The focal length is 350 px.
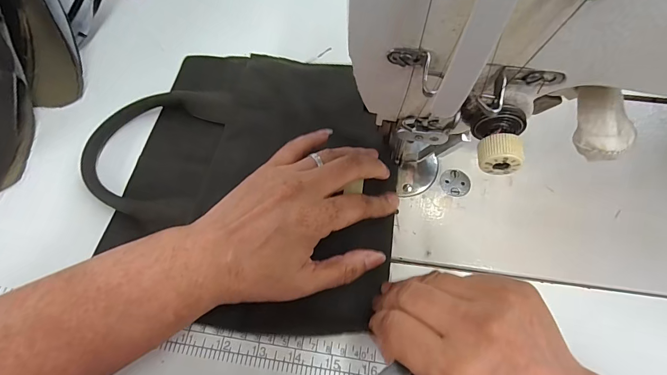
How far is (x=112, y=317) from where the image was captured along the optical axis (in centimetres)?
19.3

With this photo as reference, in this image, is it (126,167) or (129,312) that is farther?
(126,167)

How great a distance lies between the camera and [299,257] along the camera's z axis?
0.227 metres

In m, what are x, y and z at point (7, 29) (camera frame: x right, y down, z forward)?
(-0.285, -0.138, 0.309)

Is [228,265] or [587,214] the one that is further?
[587,214]

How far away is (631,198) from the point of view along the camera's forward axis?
0.284m

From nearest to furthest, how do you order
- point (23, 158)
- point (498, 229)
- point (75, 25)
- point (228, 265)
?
point (228, 265)
point (498, 229)
point (23, 158)
point (75, 25)

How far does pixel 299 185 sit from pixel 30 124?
0.891 ft

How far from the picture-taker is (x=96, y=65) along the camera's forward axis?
0.356 metres

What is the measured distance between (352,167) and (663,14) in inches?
6.61

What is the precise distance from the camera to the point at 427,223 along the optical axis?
11.04 inches

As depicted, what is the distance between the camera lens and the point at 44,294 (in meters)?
0.193

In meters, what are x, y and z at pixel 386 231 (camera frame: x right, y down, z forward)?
(0.041, 0.034, 0.276)

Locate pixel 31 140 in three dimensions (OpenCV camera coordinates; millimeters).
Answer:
(-270, -42, 317)

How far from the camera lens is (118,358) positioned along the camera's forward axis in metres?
0.200

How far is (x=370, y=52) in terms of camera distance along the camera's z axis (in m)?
0.155

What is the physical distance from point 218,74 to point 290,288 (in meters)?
0.227

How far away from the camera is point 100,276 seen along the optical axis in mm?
202

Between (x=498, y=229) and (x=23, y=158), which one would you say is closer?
(x=498, y=229)

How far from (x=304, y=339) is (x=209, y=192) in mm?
132

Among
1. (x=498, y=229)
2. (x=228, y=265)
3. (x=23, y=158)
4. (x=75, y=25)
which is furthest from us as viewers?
(x=75, y=25)

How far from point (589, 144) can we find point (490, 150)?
41mm

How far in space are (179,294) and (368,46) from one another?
0.560 feet
